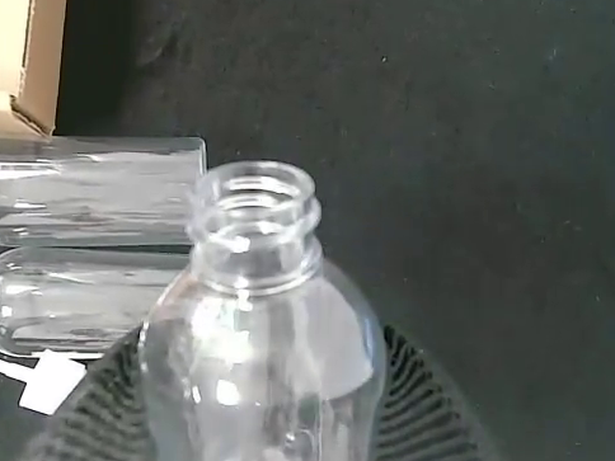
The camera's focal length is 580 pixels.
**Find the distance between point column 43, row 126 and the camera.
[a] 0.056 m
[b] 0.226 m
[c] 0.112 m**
b

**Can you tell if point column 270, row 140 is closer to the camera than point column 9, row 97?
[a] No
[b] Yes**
a

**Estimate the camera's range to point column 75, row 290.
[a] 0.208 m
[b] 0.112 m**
a

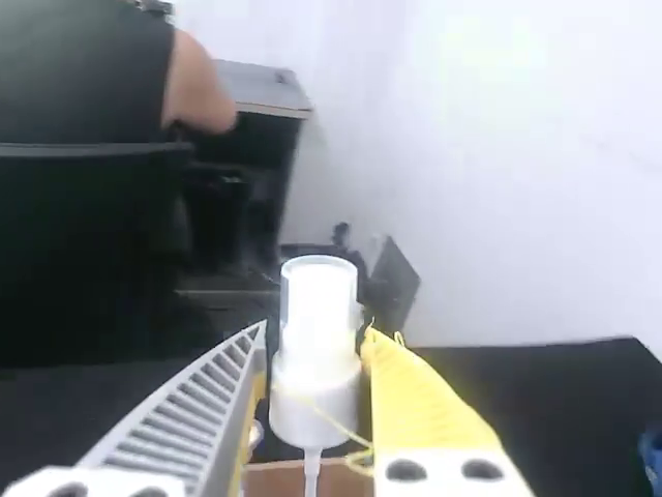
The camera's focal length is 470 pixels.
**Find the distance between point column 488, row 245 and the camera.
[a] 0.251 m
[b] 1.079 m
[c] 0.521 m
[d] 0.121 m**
b

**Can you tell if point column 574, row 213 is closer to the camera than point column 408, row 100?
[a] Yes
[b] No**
a

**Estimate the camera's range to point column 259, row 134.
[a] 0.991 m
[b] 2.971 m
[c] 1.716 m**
c

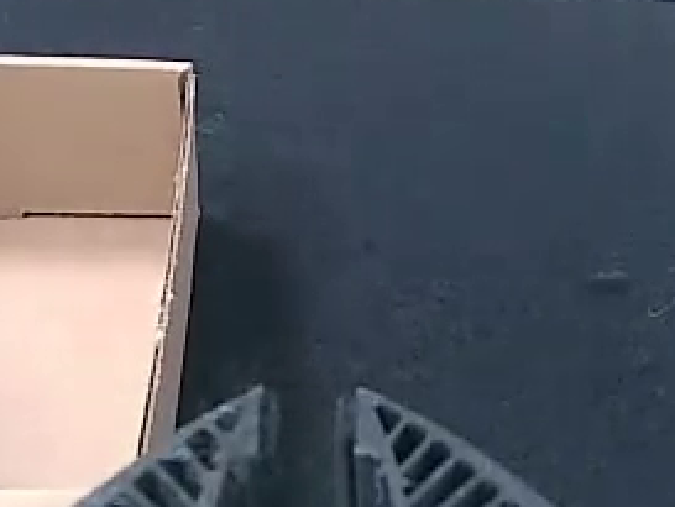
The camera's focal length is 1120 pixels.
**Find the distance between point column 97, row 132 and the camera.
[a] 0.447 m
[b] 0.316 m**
b

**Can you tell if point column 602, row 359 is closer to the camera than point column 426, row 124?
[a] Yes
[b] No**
a

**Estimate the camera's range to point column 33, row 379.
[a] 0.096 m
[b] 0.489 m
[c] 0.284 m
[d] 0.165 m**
c

